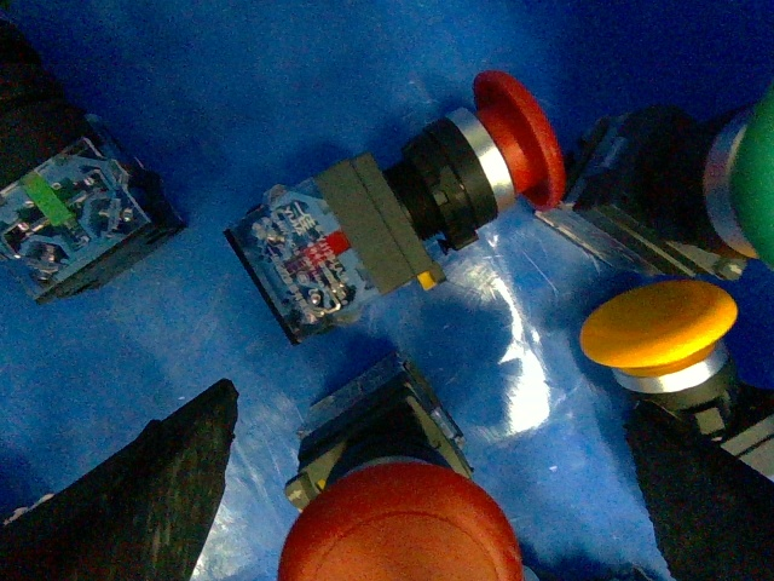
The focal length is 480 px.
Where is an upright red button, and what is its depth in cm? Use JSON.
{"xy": [405, 534], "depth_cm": 6.8}
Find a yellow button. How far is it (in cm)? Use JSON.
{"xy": [660, 324], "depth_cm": 12.0}
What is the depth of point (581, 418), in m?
0.151
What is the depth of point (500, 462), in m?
0.150
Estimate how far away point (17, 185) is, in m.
0.106
